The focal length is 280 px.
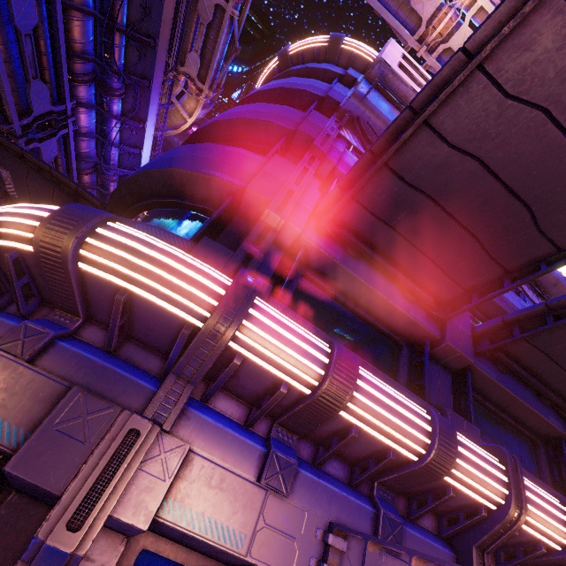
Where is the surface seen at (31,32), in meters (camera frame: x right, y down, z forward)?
(-7.52, -7.50, 8.46)

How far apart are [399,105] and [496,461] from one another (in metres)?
9.42

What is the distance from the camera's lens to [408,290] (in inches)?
257

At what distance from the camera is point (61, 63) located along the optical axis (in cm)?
978

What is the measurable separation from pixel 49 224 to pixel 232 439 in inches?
128

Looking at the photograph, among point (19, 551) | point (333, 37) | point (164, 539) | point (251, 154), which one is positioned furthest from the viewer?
point (333, 37)

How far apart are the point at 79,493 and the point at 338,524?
2840mm

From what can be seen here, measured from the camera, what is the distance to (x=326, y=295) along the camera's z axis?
20.7 ft

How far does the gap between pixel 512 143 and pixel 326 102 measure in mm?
6460

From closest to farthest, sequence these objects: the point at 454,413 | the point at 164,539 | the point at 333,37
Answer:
the point at 164,539 → the point at 454,413 → the point at 333,37

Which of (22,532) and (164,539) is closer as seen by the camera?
(22,532)

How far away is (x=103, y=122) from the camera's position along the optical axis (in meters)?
12.7

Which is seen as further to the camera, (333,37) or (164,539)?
(333,37)

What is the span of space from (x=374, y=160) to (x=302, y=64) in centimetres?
1060

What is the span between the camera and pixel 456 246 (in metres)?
5.67

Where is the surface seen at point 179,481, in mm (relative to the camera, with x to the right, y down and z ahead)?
(-1100, 2102, 2996)

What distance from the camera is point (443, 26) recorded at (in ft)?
37.6

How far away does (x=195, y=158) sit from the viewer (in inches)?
233

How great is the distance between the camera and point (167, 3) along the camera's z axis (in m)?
9.60

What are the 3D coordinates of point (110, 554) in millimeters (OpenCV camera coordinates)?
(-1716, 2690, 2809)

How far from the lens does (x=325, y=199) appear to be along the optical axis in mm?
5863

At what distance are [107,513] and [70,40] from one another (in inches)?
562

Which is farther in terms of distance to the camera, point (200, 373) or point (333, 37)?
point (333, 37)
